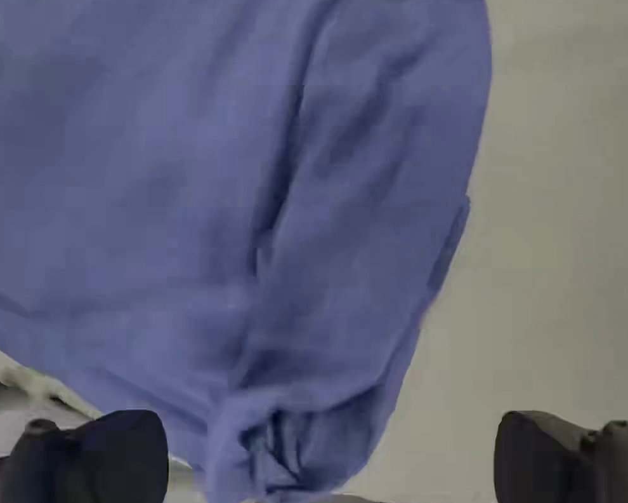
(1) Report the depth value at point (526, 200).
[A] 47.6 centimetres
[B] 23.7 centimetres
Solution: [B] 23.7 centimetres
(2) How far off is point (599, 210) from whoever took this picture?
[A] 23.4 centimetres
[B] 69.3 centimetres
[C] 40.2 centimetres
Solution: [A] 23.4 centimetres
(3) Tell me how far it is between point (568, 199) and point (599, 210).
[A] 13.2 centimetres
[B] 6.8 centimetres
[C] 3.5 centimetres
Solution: [C] 3.5 centimetres
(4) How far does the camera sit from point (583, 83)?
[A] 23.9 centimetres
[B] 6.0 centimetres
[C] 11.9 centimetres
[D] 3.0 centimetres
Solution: [A] 23.9 centimetres
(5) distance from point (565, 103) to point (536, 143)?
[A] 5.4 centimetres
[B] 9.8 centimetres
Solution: [A] 5.4 centimetres
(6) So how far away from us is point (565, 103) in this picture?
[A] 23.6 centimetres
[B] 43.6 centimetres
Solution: [A] 23.6 centimetres
